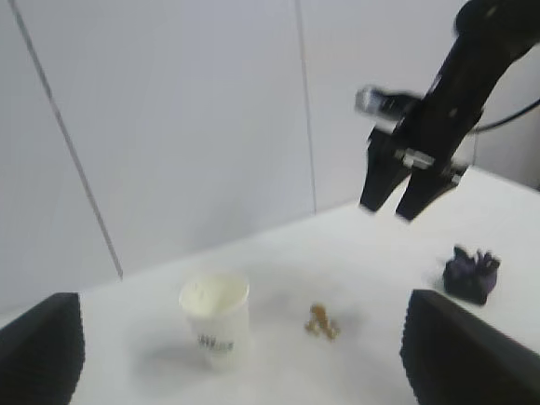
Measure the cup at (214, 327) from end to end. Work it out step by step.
Physical span ≈ 11.4 cm
Edge pixels: (214, 274), (214, 368)
Span in the image = 368 − 274 = 94 px
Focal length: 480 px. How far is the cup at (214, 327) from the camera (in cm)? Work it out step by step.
Distance = focal length × physical span / span in the image = 480 × 11.4 / 94 = 58.2 cm
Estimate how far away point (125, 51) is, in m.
0.64
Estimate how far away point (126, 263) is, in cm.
78.7
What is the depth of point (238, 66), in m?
0.71
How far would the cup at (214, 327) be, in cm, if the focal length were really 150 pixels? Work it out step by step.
Distance = focal length × physical span / span in the image = 150 × 11.4 / 94 = 18.2 cm
